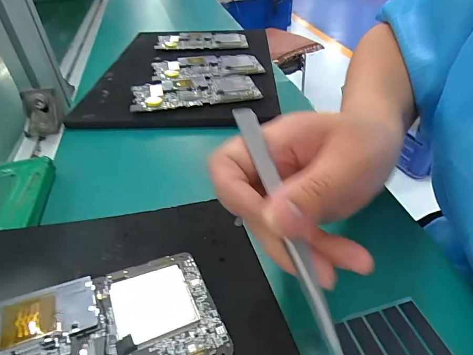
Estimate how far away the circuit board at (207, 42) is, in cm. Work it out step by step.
Opposite edges: (157, 40), (247, 40)
Actual size ≈ 15.6 cm
Size in pixels = 247 - 157 = 90 px
Focal length ≈ 320 px
Distance from the camera = focal length · actual size / size in pixels = 320 · 15.6 / 90 = 55.5 cm
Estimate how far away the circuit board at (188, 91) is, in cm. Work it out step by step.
Opposite edges: (132, 99), (257, 86)
Actual size ≈ 15.8 cm
Size in pixels = √((257 - 132)² + (99 - 86)²) = 126 px
Distance from the camera = focal length · actual size / size in pixels = 320 · 15.8 / 126 = 40.1 cm
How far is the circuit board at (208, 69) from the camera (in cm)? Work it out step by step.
Opposite edges: (153, 70), (260, 63)
Actual size ≈ 15.6 cm
Size in pixels = √((260 - 153)² + (70 - 63)²) = 107 px
Distance from the camera = focal length · actual size / size in pixels = 320 · 15.6 / 107 = 46.7 cm
